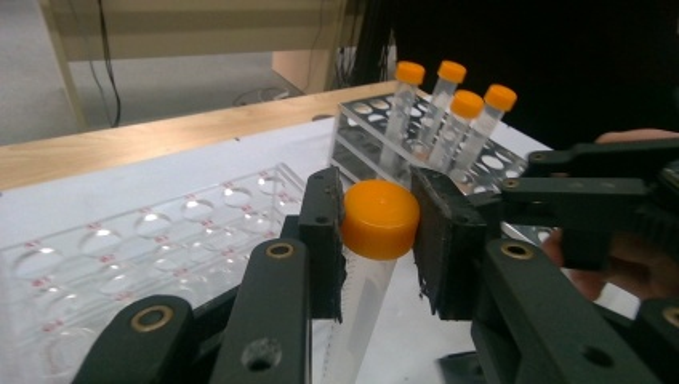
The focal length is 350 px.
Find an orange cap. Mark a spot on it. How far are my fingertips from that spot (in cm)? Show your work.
Where the fingertips would meet: pixel (371, 211), depth: about 11.2 cm
Orange cap: pixel (468, 101), depth: about 23.1 cm
Ahead = object depth - fingertip depth = 23.1 - 11.2 = 11.9 cm
Right of the fingertips: about 7.7 cm
Down from the fingertips: about -6.7 cm
Distance = sqrt(ahead^2 + right^2 + down^2) = sqrt(11.9^2 + 7.7^2 + (-6.7)^2) = 15.7 cm
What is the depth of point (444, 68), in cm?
29.3
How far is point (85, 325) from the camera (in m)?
0.134
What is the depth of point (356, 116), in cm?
31.5
